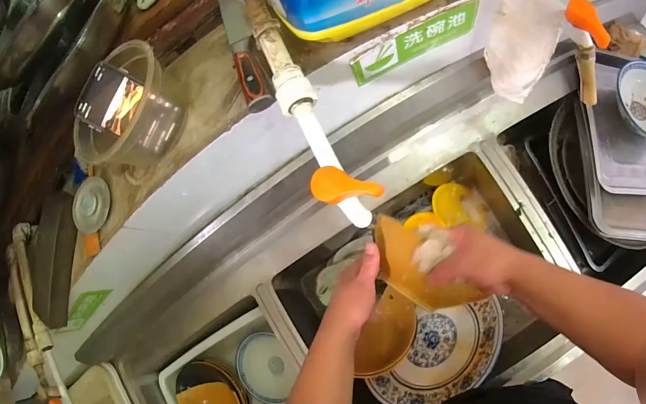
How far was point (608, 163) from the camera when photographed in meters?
0.540

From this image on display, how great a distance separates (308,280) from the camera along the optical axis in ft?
2.854

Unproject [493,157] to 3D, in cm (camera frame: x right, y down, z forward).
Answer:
(33.1, -9.5, 63.3)

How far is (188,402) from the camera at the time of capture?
2.621ft

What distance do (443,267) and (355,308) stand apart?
0.121 metres

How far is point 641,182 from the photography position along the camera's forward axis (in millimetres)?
509

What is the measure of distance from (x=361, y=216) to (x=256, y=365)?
2.171 ft

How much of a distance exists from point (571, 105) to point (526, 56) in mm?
357

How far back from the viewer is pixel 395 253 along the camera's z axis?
18.10 inches

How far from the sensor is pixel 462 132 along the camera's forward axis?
0.655 meters

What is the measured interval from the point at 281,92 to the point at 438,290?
1.017 ft

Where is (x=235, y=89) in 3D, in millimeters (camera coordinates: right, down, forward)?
(-120, -146, 436)

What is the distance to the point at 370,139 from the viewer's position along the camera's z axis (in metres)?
0.598

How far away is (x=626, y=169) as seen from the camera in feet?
1.732

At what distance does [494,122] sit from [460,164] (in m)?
0.161

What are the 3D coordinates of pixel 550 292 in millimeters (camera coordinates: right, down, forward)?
(243, 97, 314)

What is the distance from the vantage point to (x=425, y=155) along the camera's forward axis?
0.659 m
